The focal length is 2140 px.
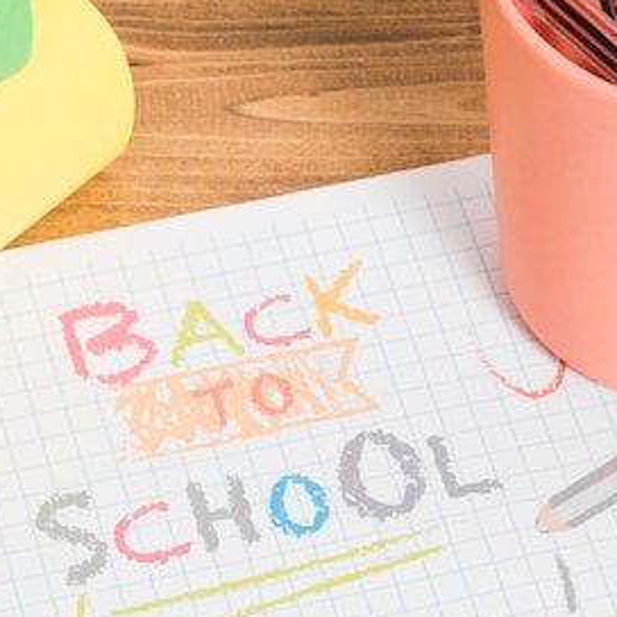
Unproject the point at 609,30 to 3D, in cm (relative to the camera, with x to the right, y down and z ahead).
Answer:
(7, -6, 49)

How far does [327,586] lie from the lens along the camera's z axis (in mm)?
526

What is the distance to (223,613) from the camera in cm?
52

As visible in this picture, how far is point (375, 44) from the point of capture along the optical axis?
0.62m

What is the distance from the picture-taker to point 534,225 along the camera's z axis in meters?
0.52

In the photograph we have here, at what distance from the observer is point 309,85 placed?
2.00 ft

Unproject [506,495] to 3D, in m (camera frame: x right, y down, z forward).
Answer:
(0.05, 0.05, 0.54)

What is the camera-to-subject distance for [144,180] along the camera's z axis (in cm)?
60

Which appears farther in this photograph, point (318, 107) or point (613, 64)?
point (318, 107)

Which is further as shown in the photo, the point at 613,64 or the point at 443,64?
the point at 443,64

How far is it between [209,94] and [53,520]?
139 mm

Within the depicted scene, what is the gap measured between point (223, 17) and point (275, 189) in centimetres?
6

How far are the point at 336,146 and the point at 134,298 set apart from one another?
0.07 m

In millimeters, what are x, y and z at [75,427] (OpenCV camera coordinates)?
(-60, 31, 553)

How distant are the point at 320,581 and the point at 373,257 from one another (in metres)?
0.10

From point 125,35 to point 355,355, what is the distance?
0.12 metres

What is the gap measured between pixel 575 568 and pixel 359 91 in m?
0.16

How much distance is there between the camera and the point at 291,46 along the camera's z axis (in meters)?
0.62

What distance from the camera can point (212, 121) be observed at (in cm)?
60

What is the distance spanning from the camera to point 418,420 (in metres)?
0.55
